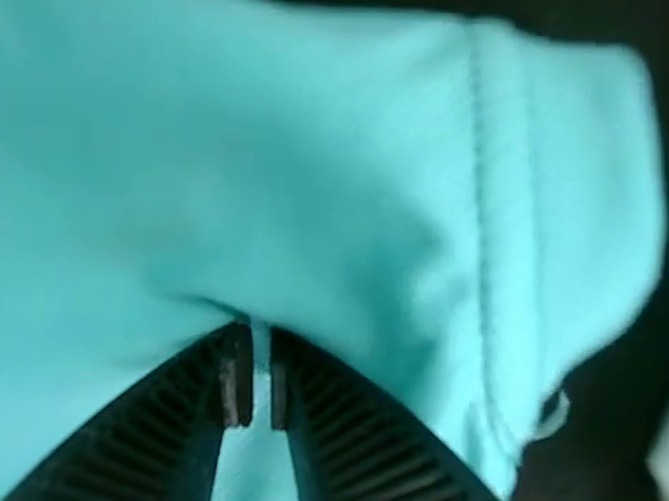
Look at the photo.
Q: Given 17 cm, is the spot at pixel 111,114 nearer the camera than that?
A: Yes
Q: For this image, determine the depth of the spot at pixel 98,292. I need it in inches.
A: Approx. 5.5 in
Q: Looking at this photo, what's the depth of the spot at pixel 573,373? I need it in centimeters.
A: Approx. 14.6 cm
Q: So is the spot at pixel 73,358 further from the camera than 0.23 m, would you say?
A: No
